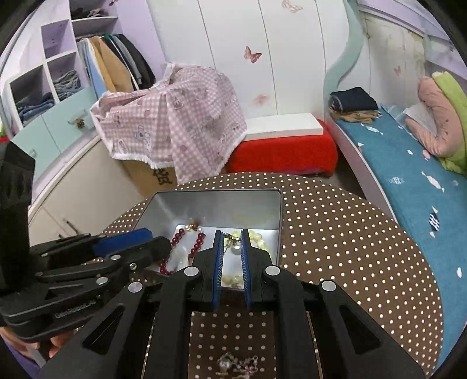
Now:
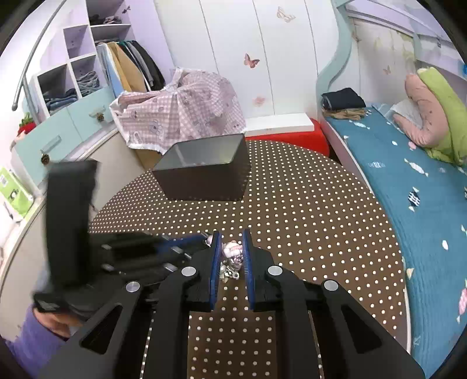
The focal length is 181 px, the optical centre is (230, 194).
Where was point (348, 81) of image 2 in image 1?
[358, 80]
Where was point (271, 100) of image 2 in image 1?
[274, 98]
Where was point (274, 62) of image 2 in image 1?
[278, 57]
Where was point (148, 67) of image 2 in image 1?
[136, 63]
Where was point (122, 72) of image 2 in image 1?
[105, 70]
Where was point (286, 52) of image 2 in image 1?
[292, 45]
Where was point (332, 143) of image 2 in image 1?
[342, 149]
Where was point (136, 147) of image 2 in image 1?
[121, 157]
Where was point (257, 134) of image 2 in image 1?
[260, 138]
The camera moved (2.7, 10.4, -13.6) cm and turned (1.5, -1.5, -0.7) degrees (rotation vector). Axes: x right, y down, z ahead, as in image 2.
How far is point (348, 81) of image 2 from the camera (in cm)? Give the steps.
Same point in image 1: (358, 80)
Lens distortion: too large to triangulate
Depth ≈ 103.7 cm
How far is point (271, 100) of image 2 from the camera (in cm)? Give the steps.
Same point in image 1: (274, 98)
Lens distortion: too large to triangulate
Depth ≈ 134.5 cm
